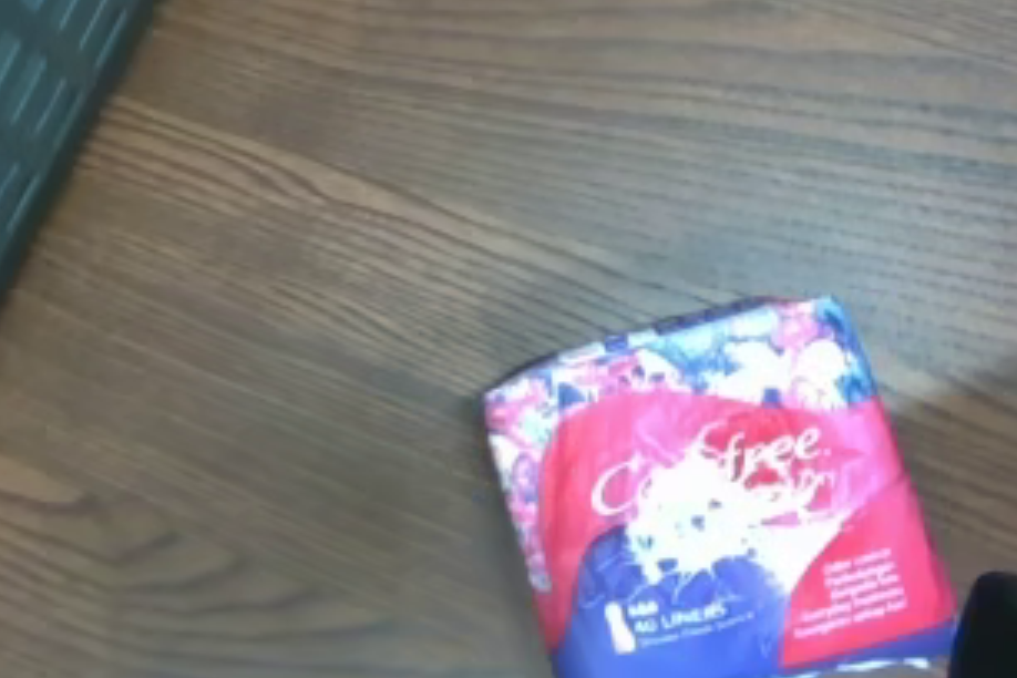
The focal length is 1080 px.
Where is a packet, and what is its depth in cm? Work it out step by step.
Position in the image: (739, 576)
Opposite edges: (528, 567), (899, 463)
Span in pixels = sqrt((899 - 528)^2 + (567 - 463)^2) = 385 px
Actual span ≈ 12.7 cm
Depth = focal length * actual span / span in pixels = 1080 * 12.7 / 385 = 35.6 cm
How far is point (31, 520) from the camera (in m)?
0.450
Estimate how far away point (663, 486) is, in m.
0.356
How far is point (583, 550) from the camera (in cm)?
35.8
